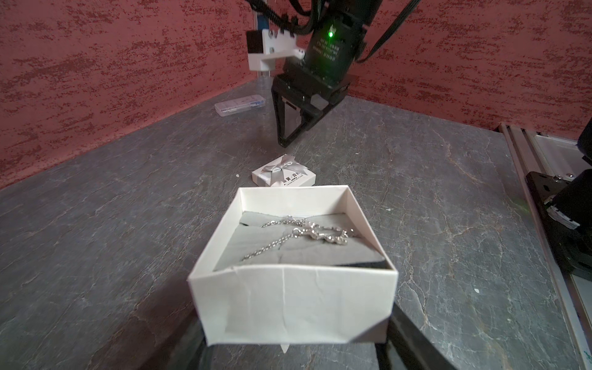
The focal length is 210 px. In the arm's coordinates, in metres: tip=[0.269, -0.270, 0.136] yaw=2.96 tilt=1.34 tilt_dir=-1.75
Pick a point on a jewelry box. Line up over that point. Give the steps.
Jewelry box: pixel (288, 304)
Going straight down, the gripper lands: below the image
Gap right in the image ≈ -0.002 m
Gap up in the image ≈ -0.012 m (measured in the arm's xy plane; from this camera angle, the point appears above the landing spot)
Image right, in the arm's axes = (cos(yaw), sin(yaw)) = (cos(2.96), sin(2.96)) = (-0.984, 0.181)
Image up, in the arm's axes = (-sin(yaw), cos(yaw)) = (-0.181, -0.984)
Move = gap right · image right + gap up · image up = -0.002 · (-0.984, 0.181) + (-0.012) · (-0.181, -0.984) = (0.004, 0.011) m
Target = tip + move = (0.269, -0.270) + (0.004, 0.011) = (0.273, -0.259) m
Length of the move = √(0.004² + 0.011²) = 0.012 m
Lined up before moving (within 0.02 m)? 0.012 < 0.02, so yes
